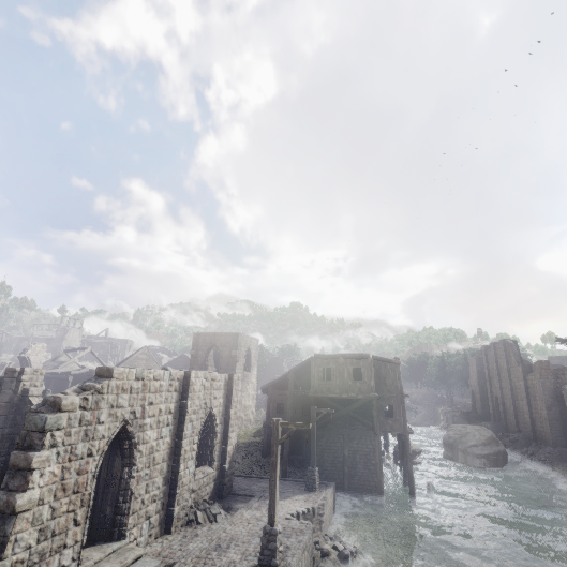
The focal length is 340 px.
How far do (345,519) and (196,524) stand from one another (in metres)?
10.1

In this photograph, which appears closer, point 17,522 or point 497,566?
point 17,522

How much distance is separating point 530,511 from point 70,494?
29.4 m

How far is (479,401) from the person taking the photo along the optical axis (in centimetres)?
6061

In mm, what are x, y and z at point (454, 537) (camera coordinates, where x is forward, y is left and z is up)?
(19950, -10078, -14903)

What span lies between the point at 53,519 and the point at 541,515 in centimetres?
2963

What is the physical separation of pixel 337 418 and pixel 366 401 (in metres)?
2.84

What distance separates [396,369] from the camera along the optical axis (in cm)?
2795

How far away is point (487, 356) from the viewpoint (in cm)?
5650

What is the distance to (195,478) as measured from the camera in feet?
57.9

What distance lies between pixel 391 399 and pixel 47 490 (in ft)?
76.0

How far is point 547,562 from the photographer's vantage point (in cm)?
1740

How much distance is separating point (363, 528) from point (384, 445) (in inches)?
1079

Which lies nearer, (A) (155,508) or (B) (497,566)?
(A) (155,508)

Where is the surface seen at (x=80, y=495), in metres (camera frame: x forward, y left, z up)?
(11.24, 6.24, -6.64)

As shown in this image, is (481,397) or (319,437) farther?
(481,397)

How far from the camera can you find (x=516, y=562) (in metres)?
17.3

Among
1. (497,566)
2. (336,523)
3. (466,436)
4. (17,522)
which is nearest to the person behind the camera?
(17,522)

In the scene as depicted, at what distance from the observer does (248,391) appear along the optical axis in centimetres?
4124

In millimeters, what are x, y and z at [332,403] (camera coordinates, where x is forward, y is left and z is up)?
(26836, -3949, -9463)

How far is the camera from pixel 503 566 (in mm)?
16916

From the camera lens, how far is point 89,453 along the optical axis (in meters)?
11.6

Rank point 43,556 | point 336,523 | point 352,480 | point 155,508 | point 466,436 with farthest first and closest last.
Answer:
point 466,436, point 352,480, point 336,523, point 155,508, point 43,556
